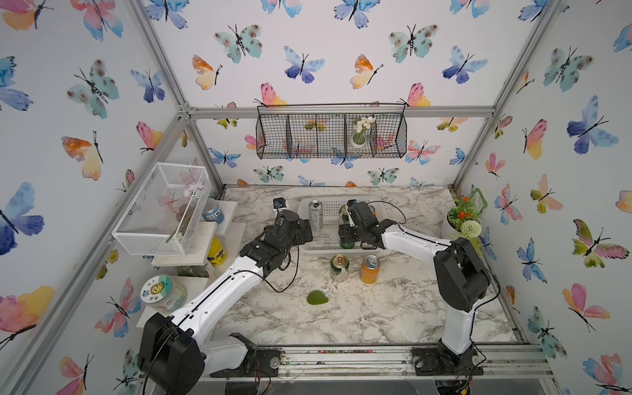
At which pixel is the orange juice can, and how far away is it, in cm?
(370, 264), 84.5 cm
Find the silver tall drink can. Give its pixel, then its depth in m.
(315, 207), 0.959 m
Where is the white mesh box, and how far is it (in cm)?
(173, 198), 92.6 cm
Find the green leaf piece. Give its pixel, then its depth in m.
(314, 298), 0.869 m
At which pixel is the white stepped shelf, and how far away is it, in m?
(195, 268), 0.851 m
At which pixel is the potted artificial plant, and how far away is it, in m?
(464, 221), 0.910 m
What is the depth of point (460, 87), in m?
0.91
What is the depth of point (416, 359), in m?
0.75
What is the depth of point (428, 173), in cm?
119.3
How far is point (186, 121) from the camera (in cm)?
94.5
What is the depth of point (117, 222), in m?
0.60
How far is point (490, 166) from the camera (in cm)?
102.4
